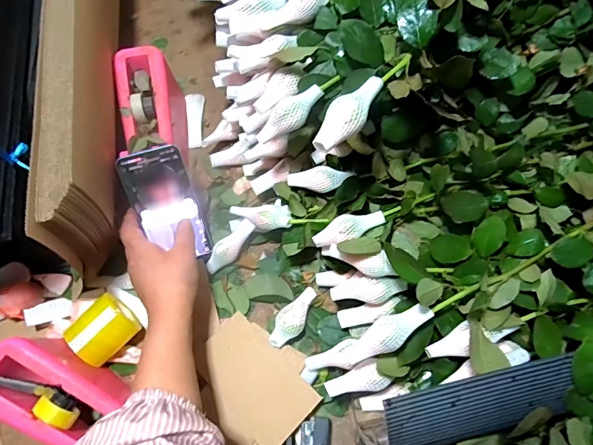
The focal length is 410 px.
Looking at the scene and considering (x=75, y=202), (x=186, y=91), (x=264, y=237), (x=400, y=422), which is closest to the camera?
(x=400, y=422)

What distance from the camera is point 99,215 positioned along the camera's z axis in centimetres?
42.0

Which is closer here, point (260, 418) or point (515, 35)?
point (260, 418)

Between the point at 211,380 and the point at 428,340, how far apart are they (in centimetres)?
24.2

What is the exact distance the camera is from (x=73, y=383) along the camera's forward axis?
407 millimetres

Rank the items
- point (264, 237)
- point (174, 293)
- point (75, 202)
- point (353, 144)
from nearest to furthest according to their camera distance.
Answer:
point (75, 202) < point (174, 293) < point (353, 144) < point (264, 237)

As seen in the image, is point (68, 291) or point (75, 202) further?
point (68, 291)

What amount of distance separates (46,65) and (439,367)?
19.31 inches

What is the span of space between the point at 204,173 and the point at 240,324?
0.759 feet

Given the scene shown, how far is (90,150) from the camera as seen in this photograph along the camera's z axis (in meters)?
0.420

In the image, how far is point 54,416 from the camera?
0.385 metres

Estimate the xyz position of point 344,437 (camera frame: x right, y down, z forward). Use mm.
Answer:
(54, 242, 462)

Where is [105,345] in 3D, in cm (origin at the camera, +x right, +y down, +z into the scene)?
(-21.3, 13.7, 45.8)

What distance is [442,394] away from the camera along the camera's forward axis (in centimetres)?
28.5

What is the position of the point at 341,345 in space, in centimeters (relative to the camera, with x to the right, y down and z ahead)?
(4.8, 13.3, 44.3)

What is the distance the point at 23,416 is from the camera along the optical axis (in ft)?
1.268

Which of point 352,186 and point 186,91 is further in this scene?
point 186,91

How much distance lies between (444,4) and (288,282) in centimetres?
34.4

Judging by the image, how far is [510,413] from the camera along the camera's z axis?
29.4 centimetres

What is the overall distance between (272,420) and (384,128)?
0.352m

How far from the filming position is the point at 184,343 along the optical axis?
394mm

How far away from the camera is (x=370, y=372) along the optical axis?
406 millimetres

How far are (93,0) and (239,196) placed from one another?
299 mm
